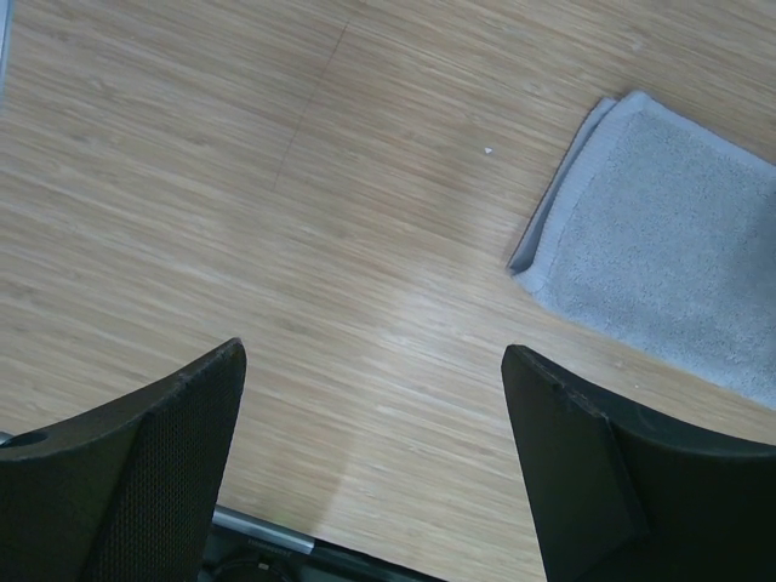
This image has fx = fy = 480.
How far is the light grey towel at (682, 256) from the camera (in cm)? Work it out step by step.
True size ≈ 12.9 cm
Edge pixels: (636, 346), (738, 148)
Size in pixels = √((738 - 636)² + (346 - 148)²) = 223 px
Distance from the camera = focal length · true size / size in pixels = 480 · 12.9 / 223 = 27.8 cm
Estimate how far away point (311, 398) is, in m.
0.32
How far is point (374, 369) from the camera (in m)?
0.32
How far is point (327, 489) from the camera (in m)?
0.34
